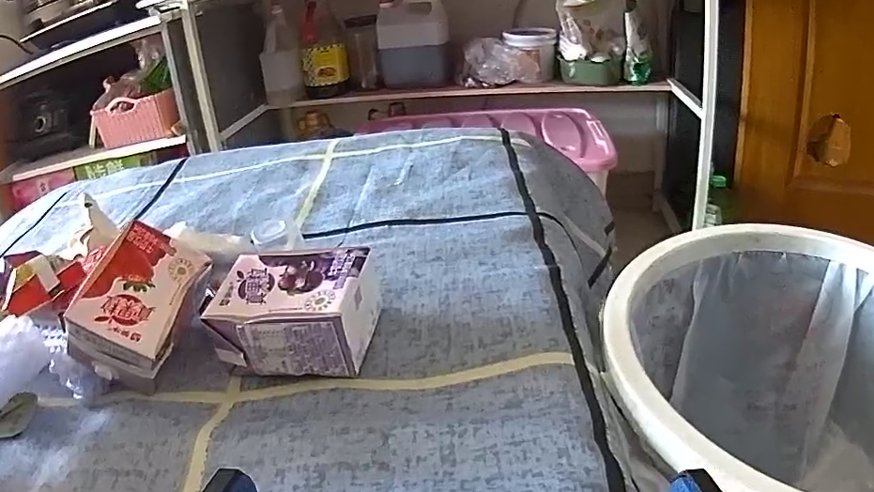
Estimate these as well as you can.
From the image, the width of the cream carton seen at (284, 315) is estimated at 0.08 meters.
